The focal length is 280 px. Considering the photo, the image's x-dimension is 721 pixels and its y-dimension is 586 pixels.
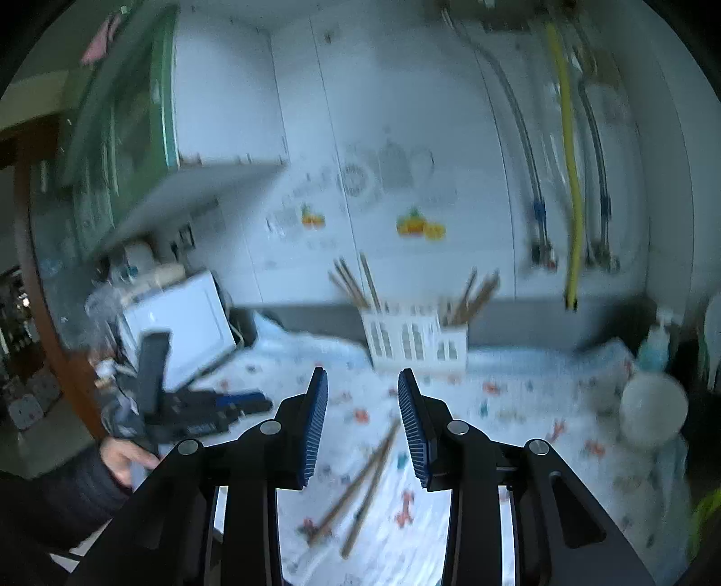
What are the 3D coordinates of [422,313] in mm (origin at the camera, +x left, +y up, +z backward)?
(-106, -13, -455)

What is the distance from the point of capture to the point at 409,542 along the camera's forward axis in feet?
0.726

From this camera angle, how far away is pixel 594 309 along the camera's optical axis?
40.4 cm

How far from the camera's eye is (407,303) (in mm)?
533

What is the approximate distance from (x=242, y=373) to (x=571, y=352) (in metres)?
0.767

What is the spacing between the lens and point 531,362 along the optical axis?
46.3 centimetres

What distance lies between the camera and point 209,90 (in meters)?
0.343

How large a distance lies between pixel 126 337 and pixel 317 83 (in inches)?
30.15

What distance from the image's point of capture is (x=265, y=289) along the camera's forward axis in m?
0.757

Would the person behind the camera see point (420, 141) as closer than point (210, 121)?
No

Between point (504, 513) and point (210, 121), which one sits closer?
point (504, 513)

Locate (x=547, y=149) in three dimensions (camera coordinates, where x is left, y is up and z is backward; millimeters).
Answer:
(-342, 285, -359)

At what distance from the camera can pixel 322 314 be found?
683mm

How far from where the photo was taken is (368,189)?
53.4 centimetres

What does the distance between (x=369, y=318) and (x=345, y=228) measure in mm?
214

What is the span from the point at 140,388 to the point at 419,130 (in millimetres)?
579

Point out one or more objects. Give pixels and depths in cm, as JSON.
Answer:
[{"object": "white appliance", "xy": [180, 324], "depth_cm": 62.5}]

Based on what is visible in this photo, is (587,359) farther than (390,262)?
No
